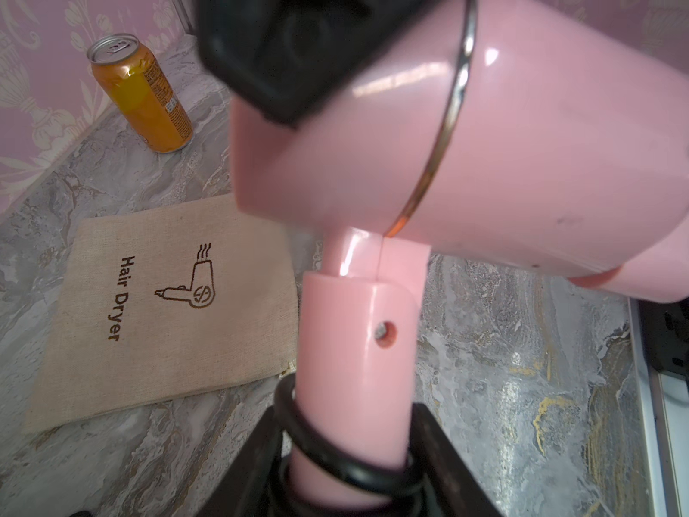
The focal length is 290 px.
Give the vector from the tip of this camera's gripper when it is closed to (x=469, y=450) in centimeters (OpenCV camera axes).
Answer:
(10.2, 9.9, 14.4)

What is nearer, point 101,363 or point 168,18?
point 101,363

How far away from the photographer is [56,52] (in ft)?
1.30

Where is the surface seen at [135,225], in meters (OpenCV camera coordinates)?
(-0.247, -0.036, 0.345)

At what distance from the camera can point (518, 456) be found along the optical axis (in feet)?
0.78

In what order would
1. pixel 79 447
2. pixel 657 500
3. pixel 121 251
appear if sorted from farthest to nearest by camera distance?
pixel 121 251, pixel 79 447, pixel 657 500

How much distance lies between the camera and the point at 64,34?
0.40 m

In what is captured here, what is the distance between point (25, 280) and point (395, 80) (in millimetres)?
459

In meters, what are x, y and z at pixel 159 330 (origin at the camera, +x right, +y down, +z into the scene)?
(-0.184, 0.067, 0.294)

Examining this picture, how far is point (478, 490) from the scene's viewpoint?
6.2 cm

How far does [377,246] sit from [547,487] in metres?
0.28

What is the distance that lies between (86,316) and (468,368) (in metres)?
0.38

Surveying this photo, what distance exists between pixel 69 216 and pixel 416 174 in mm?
473

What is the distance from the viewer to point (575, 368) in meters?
0.26

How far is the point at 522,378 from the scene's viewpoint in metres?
0.26

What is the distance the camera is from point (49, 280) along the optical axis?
0.33 metres

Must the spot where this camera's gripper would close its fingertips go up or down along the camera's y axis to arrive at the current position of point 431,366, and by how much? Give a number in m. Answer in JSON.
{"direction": "down", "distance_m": 0.044}

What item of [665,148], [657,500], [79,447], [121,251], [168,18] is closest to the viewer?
[665,148]

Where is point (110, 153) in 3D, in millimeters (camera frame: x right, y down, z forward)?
(-327, -138, 408)

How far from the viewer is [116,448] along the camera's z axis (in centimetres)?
25.1

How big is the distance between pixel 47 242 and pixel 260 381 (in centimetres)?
31.1

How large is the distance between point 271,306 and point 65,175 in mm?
351

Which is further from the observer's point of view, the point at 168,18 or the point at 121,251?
the point at 168,18

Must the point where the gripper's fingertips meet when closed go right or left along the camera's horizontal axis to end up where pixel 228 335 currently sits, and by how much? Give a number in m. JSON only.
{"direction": "left", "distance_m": 0.114}

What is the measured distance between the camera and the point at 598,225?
6.6cm

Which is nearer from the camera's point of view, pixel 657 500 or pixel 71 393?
pixel 657 500

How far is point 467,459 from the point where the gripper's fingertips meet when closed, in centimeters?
20.2
